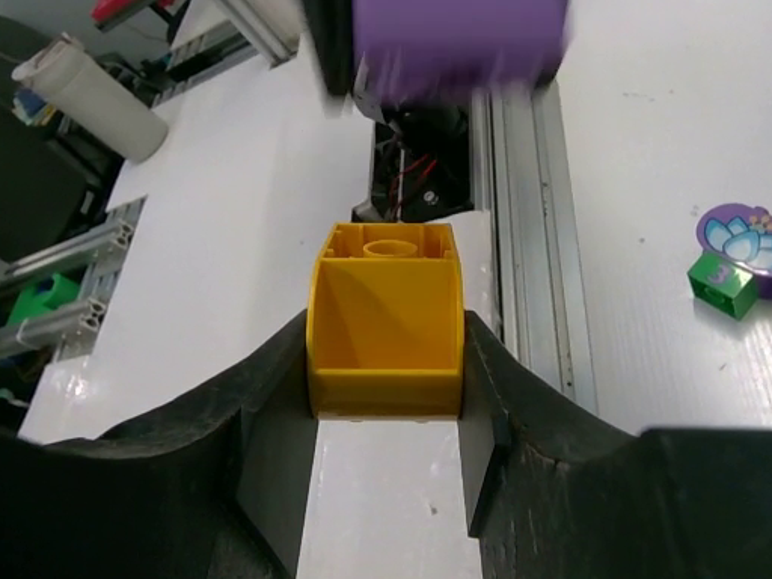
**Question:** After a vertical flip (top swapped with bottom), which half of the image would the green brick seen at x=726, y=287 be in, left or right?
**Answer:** right

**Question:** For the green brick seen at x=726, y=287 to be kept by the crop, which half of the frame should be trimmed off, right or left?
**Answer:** left

